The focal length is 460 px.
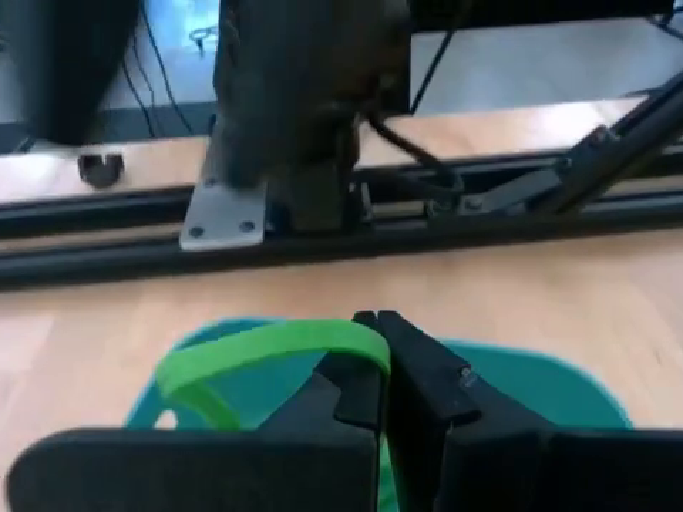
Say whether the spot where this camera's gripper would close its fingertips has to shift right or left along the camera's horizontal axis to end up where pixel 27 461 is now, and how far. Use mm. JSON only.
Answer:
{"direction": "left", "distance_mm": 33}

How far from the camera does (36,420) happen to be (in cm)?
21.7

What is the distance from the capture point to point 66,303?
273mm

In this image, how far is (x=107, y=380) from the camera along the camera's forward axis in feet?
0.755

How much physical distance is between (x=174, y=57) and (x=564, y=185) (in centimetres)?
322.3

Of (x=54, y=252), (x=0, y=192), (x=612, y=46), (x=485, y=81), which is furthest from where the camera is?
(x=612, y=46)

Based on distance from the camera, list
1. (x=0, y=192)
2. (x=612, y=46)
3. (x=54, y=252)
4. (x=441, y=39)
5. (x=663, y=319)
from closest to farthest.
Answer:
(x=663, y=319) → (x=54, y=252) → (x=0, y=192) → (x=441, y=39) → (x=612, y=46)

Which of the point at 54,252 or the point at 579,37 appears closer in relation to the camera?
the point at 54,252

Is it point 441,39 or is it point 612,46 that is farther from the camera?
point 612,46

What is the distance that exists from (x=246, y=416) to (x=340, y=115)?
0.483 ft

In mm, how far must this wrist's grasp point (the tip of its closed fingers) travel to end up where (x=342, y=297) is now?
152

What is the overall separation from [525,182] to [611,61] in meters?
2.560

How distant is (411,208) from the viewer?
287 mm

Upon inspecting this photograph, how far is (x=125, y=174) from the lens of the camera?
1.222 feet

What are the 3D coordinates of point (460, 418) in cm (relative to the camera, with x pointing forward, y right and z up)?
(6.0, 1.5, -2.1)

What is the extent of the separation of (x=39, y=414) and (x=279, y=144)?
0.580 feet

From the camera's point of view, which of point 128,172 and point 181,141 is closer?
point 128,172

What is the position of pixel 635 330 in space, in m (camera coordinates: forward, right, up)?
(0.230, 0.147, -0.037)

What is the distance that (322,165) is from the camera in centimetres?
24.7

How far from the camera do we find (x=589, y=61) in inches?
91.09

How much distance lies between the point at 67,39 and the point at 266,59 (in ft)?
0.473

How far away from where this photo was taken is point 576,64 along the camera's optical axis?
2.310 meters

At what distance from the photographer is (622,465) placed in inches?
1.38

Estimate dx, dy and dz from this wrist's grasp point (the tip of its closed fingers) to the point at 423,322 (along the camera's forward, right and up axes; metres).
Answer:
(0.135, 0.034, -0.015)

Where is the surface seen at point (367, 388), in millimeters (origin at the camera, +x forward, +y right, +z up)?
(69, 4, -20)

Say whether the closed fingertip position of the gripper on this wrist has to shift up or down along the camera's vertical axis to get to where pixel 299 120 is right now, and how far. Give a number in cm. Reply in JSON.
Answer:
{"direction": "up", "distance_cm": 8.6}

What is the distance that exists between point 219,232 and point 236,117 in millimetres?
75
